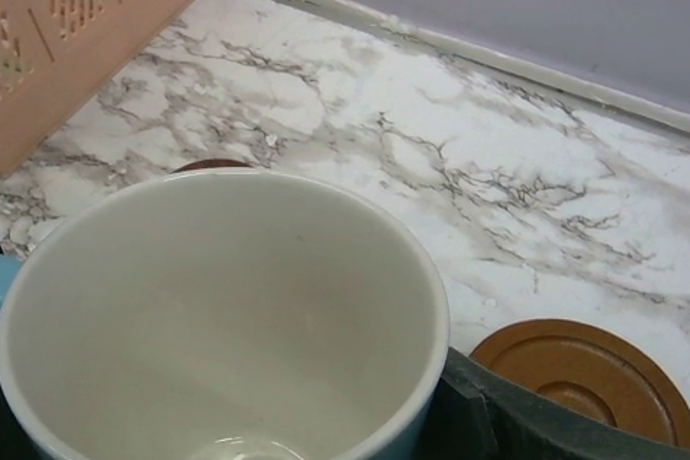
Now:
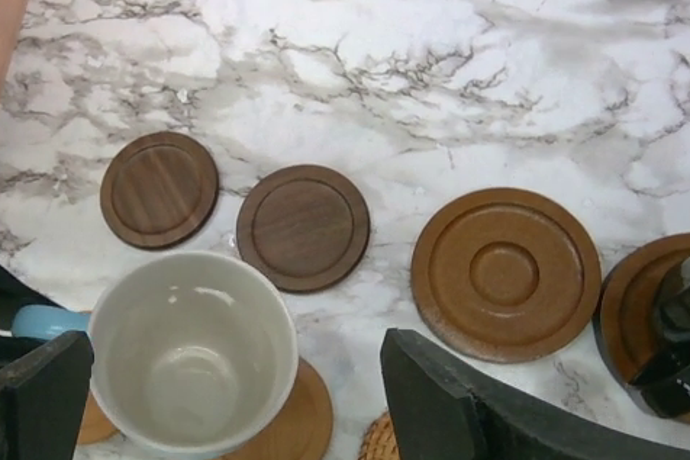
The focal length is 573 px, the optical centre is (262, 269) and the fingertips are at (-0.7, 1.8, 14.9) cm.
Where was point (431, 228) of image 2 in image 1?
[495, 340]
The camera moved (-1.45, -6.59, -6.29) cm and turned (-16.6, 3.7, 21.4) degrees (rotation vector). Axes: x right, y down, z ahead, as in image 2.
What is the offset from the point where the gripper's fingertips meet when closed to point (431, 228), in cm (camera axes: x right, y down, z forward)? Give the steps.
Match in image 1: (495, 340)
Lens distortion: small
Corrected for the turn = (495, 340) rotated by (16.6, -3.7, -21.4) degrees = (438, 93)
Parallax in y = 93 − 228 = -135 px
Pixels from centre = 93 − 269 = -176 px
Depth = (focal length × move down − pixels from centre × move ahead) / parallax = (573 × (-6.59) − (-176) × (-6.29)) / (-135) = (-3776.07 − 1107.04) / (-135) = -4883.11 / (-135) = 36.2 cm
Right of the camera = (x − centre x) × depth / focal length = (431 − 262) × 36.2 / 573 = 10.7 cm
Down from the camera = (y − centre y) × depth / focal length = (228 − 269) × 36.2 / 573 = -2.6 cm
Offset = (right, down, depth) − fingertips = (10.7, -2.6, 36.2) − (-0.7, 1.8, 14.9) = (11.4, -4.4, 21.3) cm
Between the fingers? no
